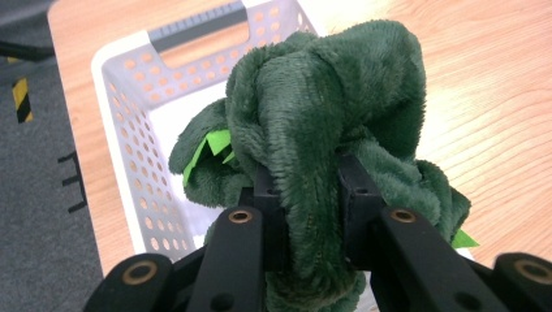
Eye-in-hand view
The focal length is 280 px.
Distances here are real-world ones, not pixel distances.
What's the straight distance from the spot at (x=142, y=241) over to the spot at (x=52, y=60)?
approx 124.0 cm

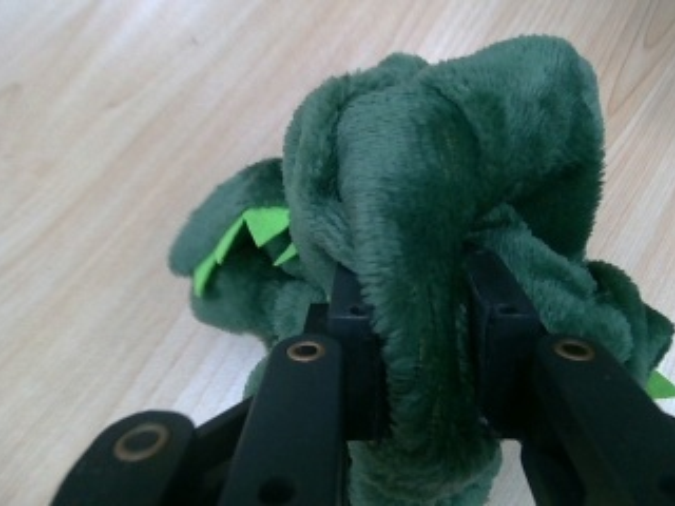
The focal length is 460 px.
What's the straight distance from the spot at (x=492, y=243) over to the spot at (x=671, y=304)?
approx 16.8 cm

